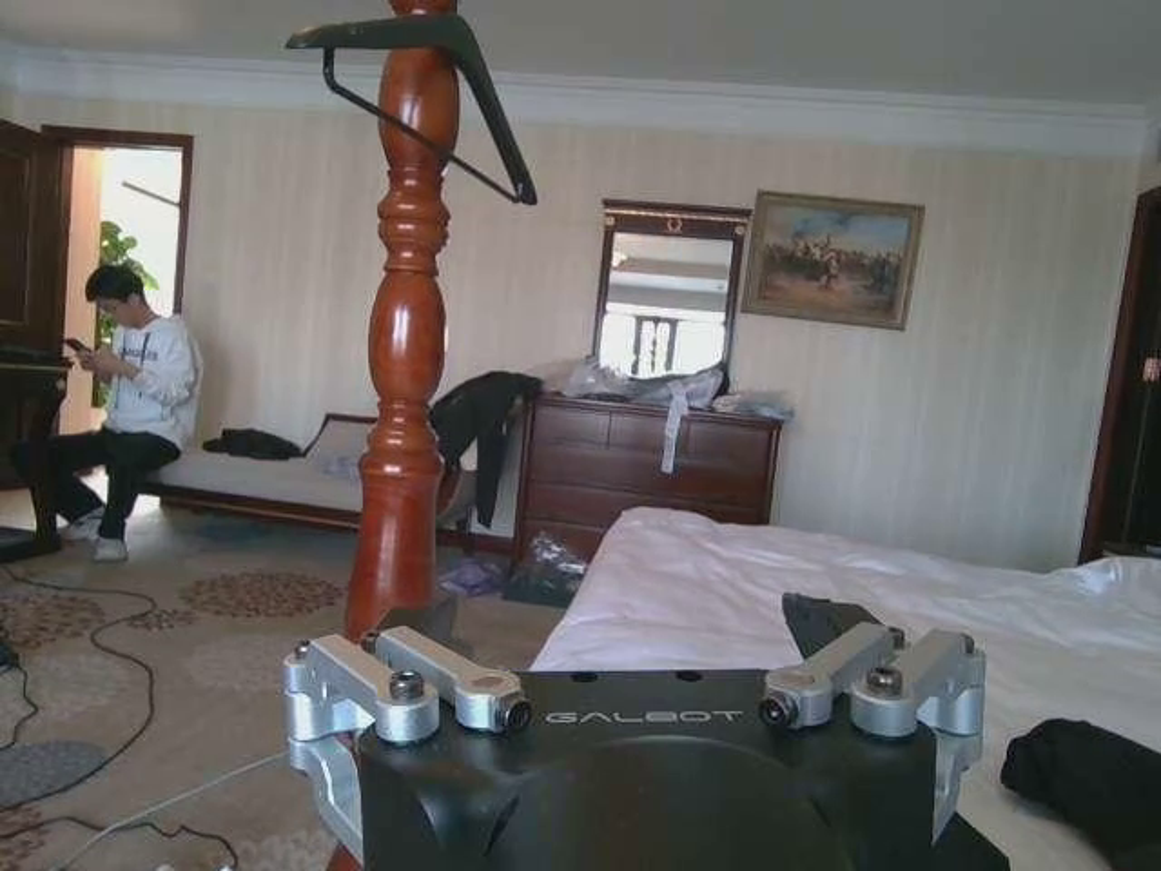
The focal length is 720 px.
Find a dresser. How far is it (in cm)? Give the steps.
Position in the image: (594, 452)
Edges: (522, 475), (769, 497)
Apparent size = √((769 - 522)² + (497 - 475)²) = 248 px
Physical size ≈ 113.3 cm
Distance = focal length × physical size / apparent size = 720 × 113.3 / 248 = 328.9 cm
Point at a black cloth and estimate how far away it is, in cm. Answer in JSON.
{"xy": [1094, 775], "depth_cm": 51.5}
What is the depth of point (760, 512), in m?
3.20
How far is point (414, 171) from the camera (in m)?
0.71
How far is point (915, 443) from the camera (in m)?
3.54
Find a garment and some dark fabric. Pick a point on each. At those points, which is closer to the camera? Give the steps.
Garment: pixel (155, 403), depth ≈ 321.8 cm
Dark fabric: pixel (240, 443), depth ≈ 375.4 cm
Comparison: 321.8 < 375.4
Closer to the camera: garment
